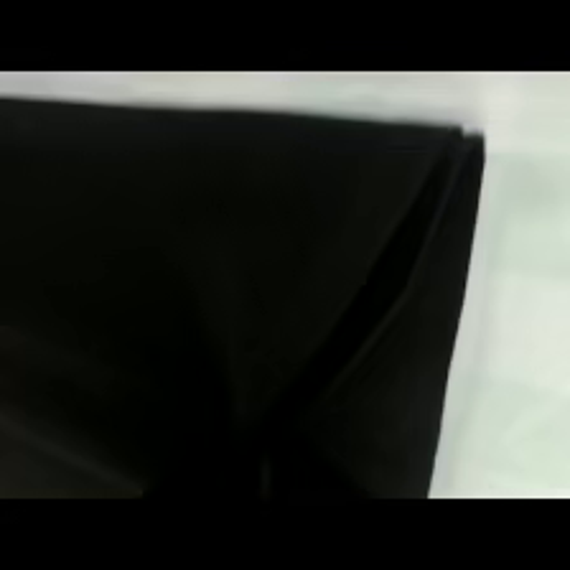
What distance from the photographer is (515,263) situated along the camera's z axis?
0.200m

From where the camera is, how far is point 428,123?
0.639 ft

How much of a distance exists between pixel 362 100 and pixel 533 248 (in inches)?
3.01

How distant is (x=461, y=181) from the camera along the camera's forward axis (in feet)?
0.645

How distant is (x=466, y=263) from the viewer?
0.684 feet

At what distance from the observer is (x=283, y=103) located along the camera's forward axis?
217mm

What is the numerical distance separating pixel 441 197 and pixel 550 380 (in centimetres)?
7.7

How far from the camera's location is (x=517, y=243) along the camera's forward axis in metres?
0.197

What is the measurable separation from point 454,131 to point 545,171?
3.1 cm

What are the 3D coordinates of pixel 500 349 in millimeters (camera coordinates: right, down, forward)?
(93, 12, 215)

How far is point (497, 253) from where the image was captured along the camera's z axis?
20.1cm

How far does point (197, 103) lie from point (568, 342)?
0.539 ft

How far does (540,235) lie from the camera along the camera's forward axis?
19.2 cm

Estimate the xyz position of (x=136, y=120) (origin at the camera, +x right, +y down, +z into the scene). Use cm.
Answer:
(-4.7, -8.3, 24.7)

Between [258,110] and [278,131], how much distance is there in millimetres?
11

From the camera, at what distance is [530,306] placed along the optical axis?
20.3cm

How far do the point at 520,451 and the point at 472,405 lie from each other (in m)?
0.025

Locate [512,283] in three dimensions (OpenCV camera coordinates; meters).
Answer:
(0.092, -0.011, 0.203)
